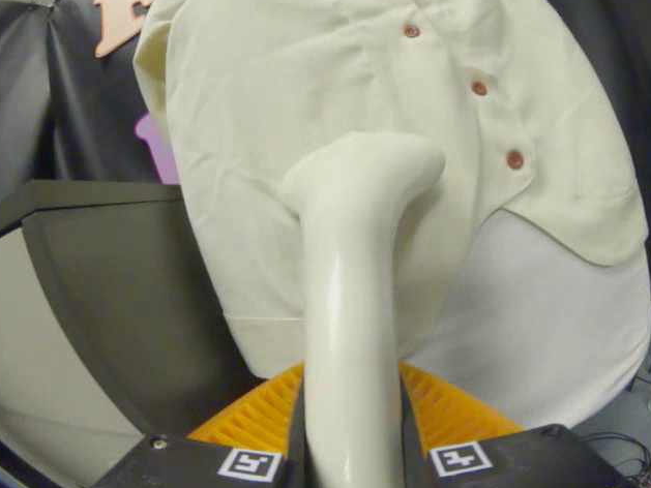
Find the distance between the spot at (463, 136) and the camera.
Depth: 23.9 centimeters.
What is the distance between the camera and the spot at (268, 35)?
Estimated at 24.2 centimeters.
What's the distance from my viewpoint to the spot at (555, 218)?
Its depth is about 23.0 centimeters.
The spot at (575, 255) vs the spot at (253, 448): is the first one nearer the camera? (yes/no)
No.
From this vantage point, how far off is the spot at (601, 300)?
Roughly 22.4 centimeters from the viewpoint.
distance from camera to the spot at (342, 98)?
Approximately 24.5 centimeters.
